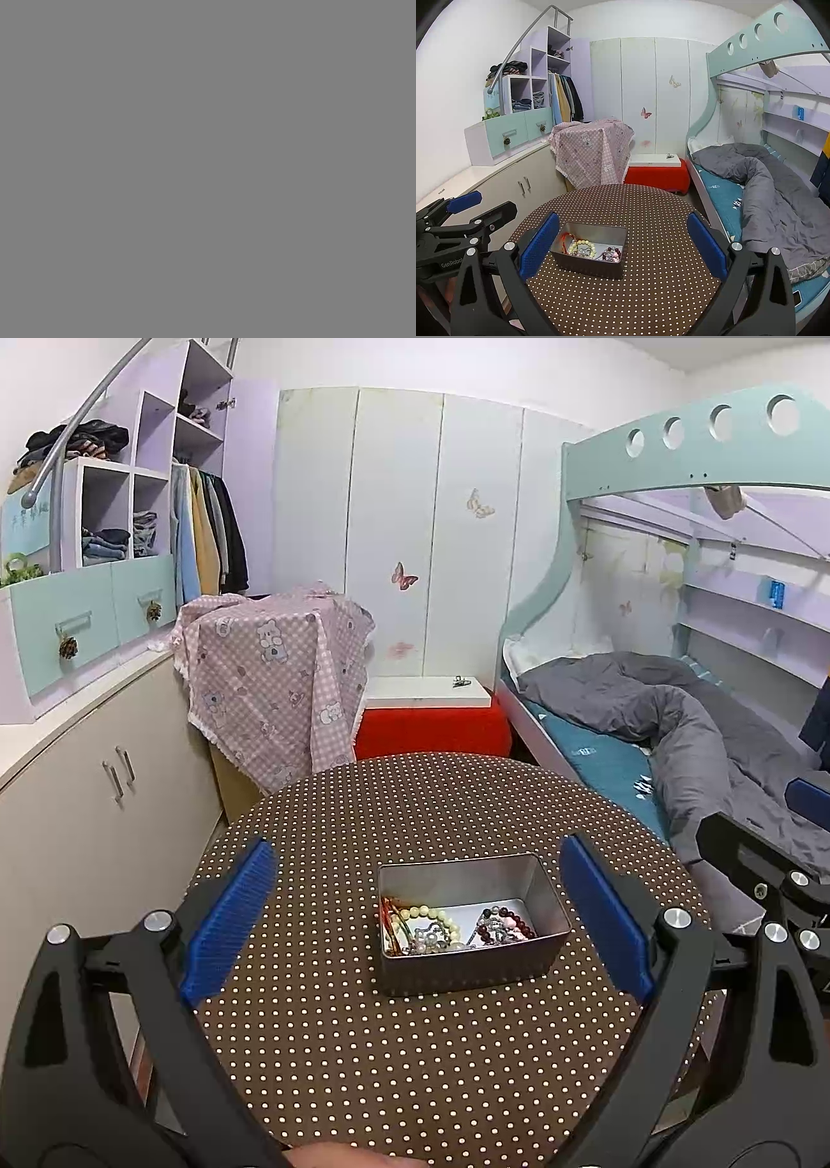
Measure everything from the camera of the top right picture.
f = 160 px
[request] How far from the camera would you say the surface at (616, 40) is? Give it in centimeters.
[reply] 140.5 centimeters
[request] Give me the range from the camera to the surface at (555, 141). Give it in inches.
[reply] 47.6 inches
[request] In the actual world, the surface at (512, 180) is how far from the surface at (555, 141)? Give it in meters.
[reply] 0.510 meters
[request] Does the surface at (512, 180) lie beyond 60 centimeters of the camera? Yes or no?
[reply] yes
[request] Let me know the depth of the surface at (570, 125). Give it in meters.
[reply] 1.353 meters
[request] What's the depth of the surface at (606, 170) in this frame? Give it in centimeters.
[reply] 118.3 centimeters
